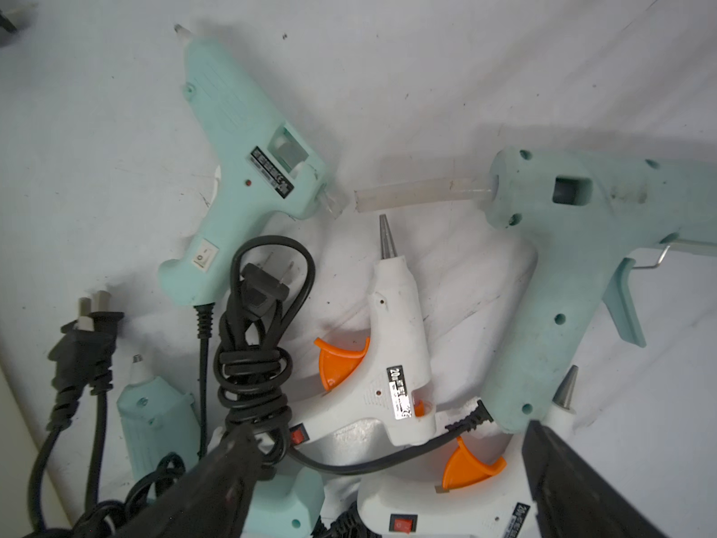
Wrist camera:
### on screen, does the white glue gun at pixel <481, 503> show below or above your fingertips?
In the picture, the white glue gun at pixel <481, 503> is below the fingertips.

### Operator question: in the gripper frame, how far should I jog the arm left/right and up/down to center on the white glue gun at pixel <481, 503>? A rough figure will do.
In the gripper frame, pointing the fingers straight at the white glue gun at pixel <481, 503> calls for a shift of 5 cm to the right and 10 cm down.

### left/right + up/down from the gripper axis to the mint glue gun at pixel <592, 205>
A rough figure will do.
Aligning the claw with the mint glue gun at pixel <592, 205> in the gripper's frame takes 9 cm to the right and 5 cm up.

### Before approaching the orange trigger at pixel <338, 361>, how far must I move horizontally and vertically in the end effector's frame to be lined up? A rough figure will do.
The sideways and vertical offset from the gripper's axis to the orange trigger at pixel <338, 361> is 4 cm to the left and 4 cm down.

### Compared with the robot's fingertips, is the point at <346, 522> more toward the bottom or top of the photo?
The point at <346, 522> is closer to the bottom edge than the robot's fingertips.

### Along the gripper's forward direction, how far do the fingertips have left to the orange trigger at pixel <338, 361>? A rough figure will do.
8 cm ahead.

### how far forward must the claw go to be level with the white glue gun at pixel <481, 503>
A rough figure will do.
4 cm more.

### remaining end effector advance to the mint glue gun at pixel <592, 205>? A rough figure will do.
The mint glue gun at pixel <592, 205> is 8 cm ahead.

